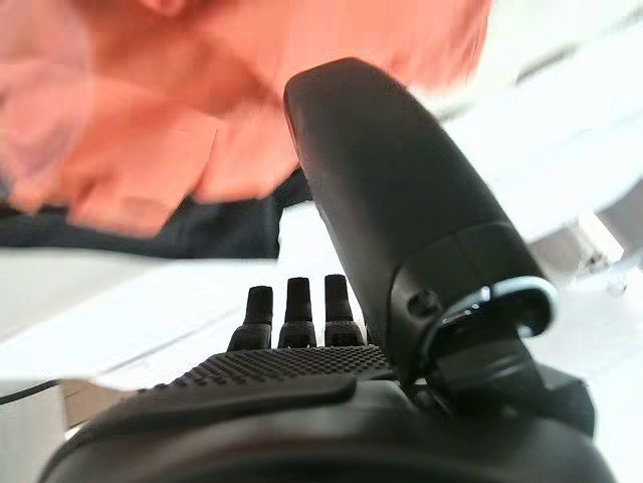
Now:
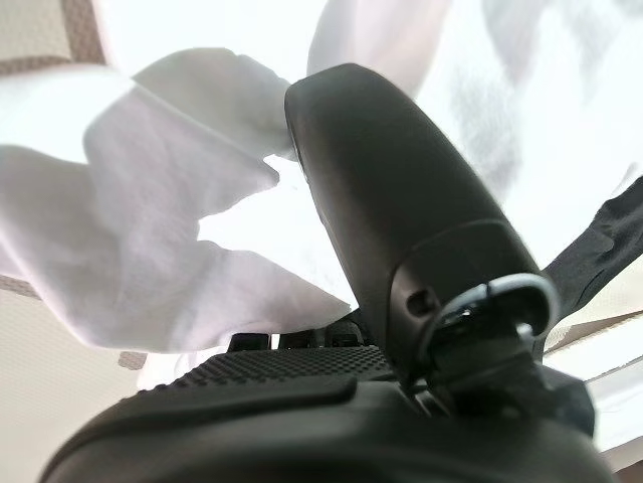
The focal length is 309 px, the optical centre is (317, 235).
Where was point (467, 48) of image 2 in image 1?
out of view
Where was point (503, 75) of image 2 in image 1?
out of view
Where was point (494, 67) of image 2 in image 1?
out of view
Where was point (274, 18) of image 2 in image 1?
out of view
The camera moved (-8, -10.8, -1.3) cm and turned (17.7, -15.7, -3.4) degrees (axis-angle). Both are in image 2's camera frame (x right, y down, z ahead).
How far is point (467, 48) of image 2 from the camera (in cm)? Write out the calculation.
In image 1: out of view, so can't triangulate
Depth: about 12.7 cm
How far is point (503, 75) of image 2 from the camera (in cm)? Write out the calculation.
In image 1: out of view, so can't triangulate
Depth: about 13.1 cm
